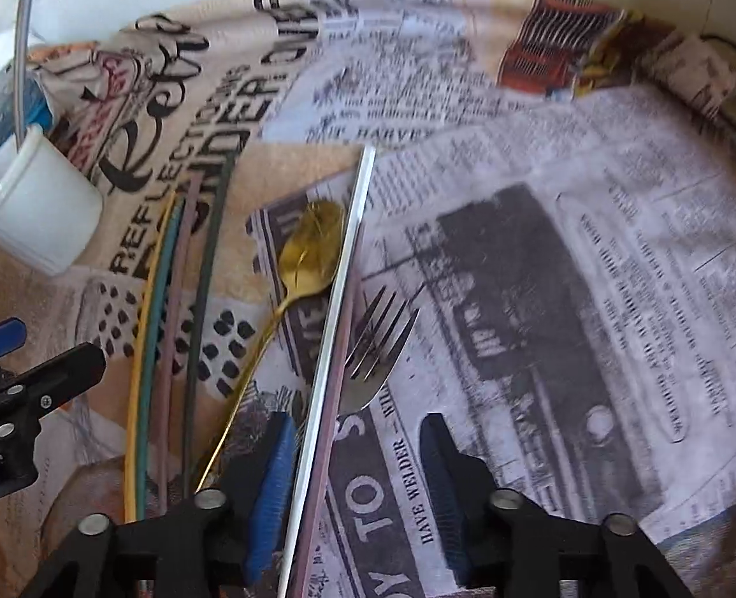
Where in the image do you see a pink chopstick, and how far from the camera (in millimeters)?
[319,481], 149 millimeters

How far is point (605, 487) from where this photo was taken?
126 mm

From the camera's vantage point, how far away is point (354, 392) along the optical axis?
0.531 feet

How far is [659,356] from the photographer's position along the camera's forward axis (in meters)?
0.141

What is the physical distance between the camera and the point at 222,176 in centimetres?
23.0

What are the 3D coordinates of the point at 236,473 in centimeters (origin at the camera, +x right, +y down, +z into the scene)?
(-3.0, 4.0, 8.1)

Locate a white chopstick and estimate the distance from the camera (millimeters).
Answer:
(329, 366), 167 millimeters

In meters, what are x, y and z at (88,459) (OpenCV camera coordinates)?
(-0.160, 0.090, 0.170)

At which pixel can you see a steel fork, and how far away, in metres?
(374, 354), 0.167 metres

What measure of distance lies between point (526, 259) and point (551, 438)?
0.080m

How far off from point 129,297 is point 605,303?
0.846 feet

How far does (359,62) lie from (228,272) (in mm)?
188

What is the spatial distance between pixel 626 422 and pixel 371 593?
0.420ft

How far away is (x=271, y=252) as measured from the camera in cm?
19.9

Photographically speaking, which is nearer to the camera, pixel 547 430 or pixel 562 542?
pixel 562 542

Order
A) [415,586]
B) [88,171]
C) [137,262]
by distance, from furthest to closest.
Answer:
[88,171] > [137,262] > [415,586]

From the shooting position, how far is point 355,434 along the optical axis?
0.155 meters

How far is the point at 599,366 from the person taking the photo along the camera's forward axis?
14.6 cm

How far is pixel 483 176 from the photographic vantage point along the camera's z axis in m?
0.193

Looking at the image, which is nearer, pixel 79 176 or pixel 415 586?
pixel 415 586
